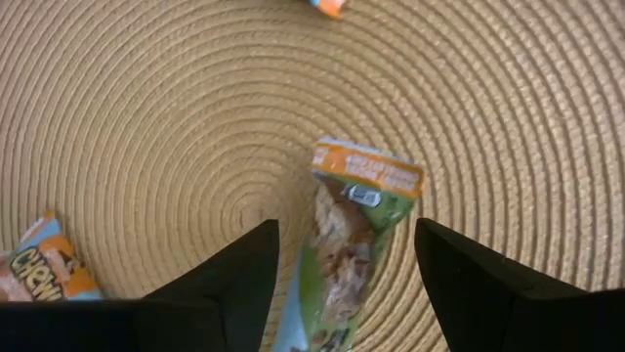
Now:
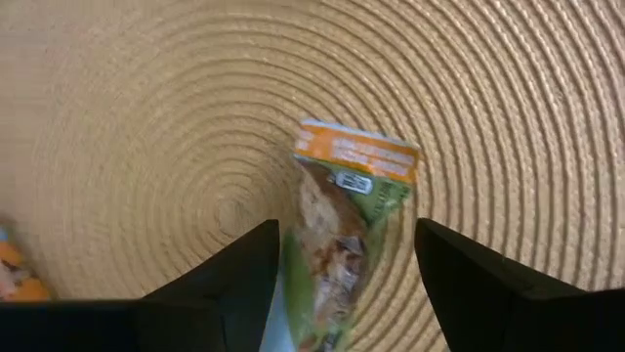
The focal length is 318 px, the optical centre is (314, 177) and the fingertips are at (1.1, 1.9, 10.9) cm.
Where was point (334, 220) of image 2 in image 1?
[345, 229]
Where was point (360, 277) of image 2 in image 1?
[368, 279]
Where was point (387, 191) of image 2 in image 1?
[394, 204]
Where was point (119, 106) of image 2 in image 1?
[158, 119]
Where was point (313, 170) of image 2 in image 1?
[328, 184]
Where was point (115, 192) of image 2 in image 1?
[153, 195]
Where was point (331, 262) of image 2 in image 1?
[341, 266]
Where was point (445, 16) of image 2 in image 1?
[452, 44]
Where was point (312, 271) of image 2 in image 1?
[322, 274]
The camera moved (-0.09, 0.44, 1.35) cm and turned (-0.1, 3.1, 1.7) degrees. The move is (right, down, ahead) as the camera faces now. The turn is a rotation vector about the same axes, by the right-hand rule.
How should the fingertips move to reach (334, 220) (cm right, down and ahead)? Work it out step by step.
Same point in image 1: (345, 229)
Lens distortion: small
With the camera's turn undone = (345, 229) rotated by (0.1, -3.1, -1.7) degrees = (329, 228)
Parallax in y = 228 - 220 = 8 px, too small to triangulate
Estimated depth ≈ 10.6 cm
Right of the camera = (x - centre x) · depth / focal length = (334 - 314) · 10.6 / 318 = 0.7 cm
Down from the camera = (y - centre y) · depth / focal length = (220 - 177) · 10.6 / 318 = 1.4 cm
From the fingertips = (right, down, depth) - fingertips = (0.7, 1.4, 10.6) - (1.1, 1.9, 10.9) = (-0.4, -0.5, -0.3) cm
Between the fingers? yes
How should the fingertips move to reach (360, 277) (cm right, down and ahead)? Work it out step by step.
Same point in image 1: (368, 279)
Lens distortion: small
With the camera's turn undone = (368, 279) rotated by (0.1, -3.1, -1.7) degrees = (353, 276)
Parallax in x = 353 - 360 = -7 px, too small to triangulate
Estimated depth ≈ 11.1 cm
Right of the camera = (x - centre x) · depth / focal length = (360 - 314) · 11.1 / 318 = 1.6 cm
Down from the camera = (y - centre y) · depth / focal length = (277 - 177) · 11.1 / 318 = 3.5 cm
From the fingertips = (right, down, depth) - fingertips = (1.6, 3.5, 11.1) - (1.1, 1.9, 10.9) = (0.5, 1.6, 0.2) cm
Between the fingers? maybe
